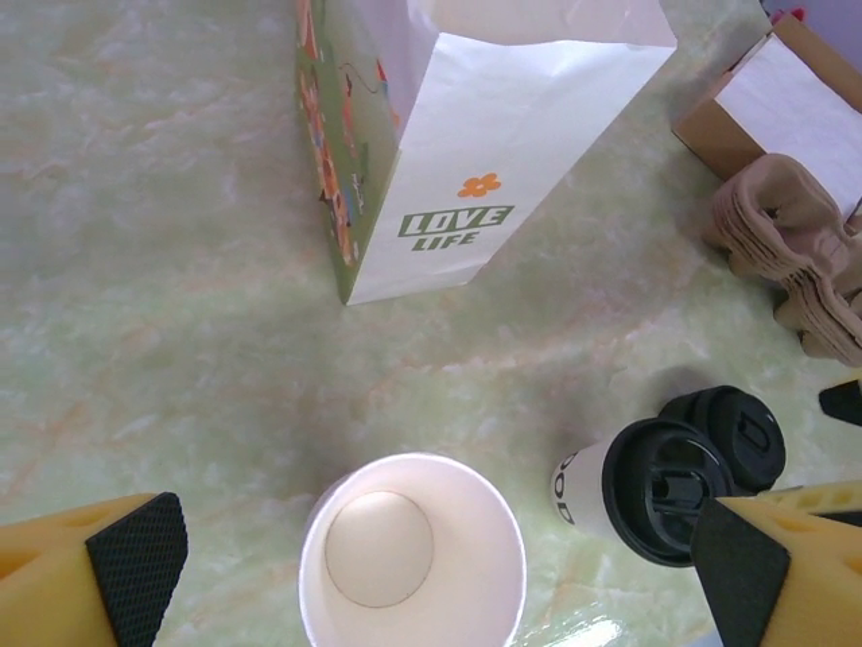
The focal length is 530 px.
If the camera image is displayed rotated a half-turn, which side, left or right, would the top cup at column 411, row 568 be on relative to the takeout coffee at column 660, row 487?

Right

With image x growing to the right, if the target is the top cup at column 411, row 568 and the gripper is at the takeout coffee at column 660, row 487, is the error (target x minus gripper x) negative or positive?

Negative

